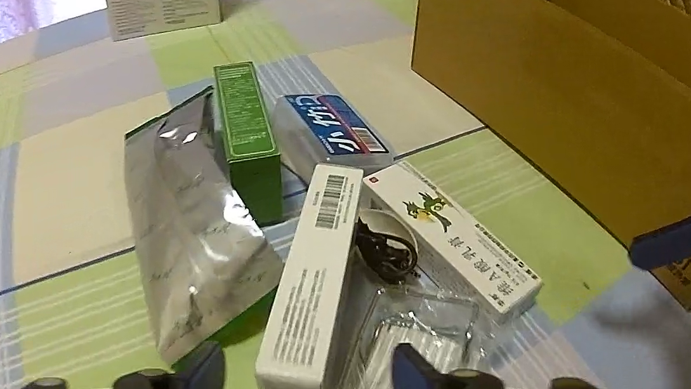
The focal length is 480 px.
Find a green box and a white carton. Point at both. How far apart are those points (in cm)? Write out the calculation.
Green box: at (252, 158), depth ≈ 26.7 cm
White carton: at (297, 353), depth ≈ 16.9 cm
Offset in the image plane ≈ 9.2 cm
Depth offset = 26.7 − 16.9 = 9.8 cm
Total distance = √(offset in the image plane² + depth offset²) = √(9.2² + 9.8²) = 13.4 cm
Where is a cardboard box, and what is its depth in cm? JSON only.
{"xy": [618, 95], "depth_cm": 25.0}
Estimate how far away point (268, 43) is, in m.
0.476
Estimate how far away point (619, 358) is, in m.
0.236
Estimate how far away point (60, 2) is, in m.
1.166
